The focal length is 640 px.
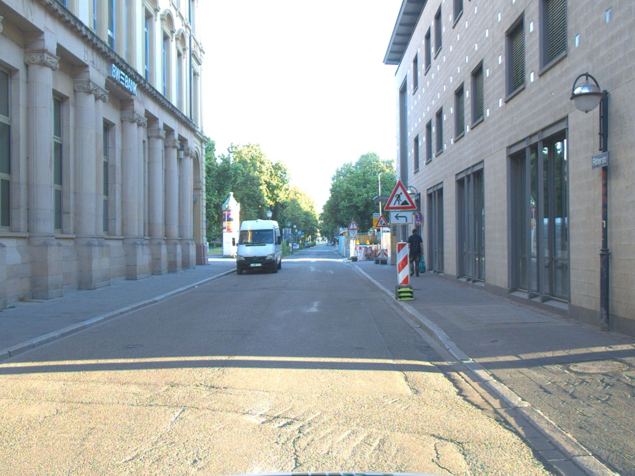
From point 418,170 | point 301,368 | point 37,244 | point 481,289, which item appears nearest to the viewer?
point 301,368

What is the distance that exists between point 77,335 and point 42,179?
620cm

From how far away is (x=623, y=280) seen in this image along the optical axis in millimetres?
9512

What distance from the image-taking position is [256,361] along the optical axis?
8.24 m

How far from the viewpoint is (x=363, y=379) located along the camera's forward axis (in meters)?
7.31

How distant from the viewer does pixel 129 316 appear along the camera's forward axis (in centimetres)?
1393

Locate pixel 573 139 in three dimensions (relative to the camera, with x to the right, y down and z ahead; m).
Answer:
(4.49, -1.65, 11.31)

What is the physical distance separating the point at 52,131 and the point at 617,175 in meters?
13.1

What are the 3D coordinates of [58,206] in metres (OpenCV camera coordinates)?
(-7.51, -0.88, 18.47)

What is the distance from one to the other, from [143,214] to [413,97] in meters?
14.4

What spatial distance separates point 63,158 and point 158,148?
859 cm

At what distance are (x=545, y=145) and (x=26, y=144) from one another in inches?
484

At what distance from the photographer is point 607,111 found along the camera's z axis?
32.0 ft

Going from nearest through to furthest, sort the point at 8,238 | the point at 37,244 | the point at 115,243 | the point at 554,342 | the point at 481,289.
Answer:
1. the point at 554,342
2. the point at 8,238
3. the point at 37,244
4. the point at 481,289
5. the point at 115,243

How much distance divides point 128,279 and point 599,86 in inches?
695

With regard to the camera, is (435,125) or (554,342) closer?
(554,342)

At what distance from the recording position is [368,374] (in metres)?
7.60

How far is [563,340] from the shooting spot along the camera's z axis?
29.6 feet

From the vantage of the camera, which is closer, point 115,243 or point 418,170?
point 115,243

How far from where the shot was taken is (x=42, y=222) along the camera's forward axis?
15914 mm

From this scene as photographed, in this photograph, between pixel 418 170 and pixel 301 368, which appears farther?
pixel 418 170

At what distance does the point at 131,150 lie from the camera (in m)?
23.4

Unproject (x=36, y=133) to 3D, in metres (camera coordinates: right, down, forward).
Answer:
(-7.01, -2.47, 15.86)
